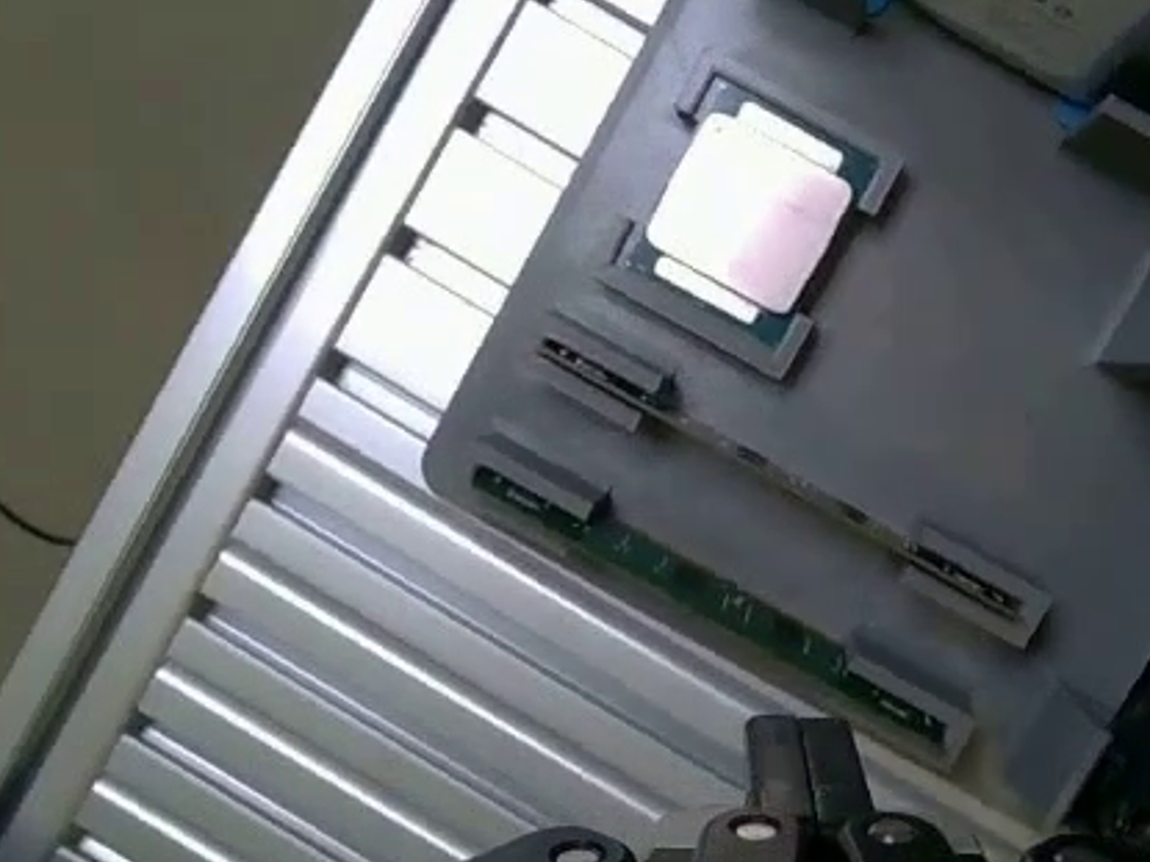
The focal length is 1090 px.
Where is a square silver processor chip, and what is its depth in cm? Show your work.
Position in the image: (749, 214)
Endpoints: (673, 174), (823, 252)
Span in pixels = sqrt((823 - 673)^2 + (252 - 174)^2) = 169 px
Actual span ≈ 4.2 cm
Depth = focal length * actual span / span in pixels = 1090 * 4.2 / 169 = 27.1 cm
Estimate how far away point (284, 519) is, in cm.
31.0
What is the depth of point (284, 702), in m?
0.314
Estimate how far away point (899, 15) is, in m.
0.282
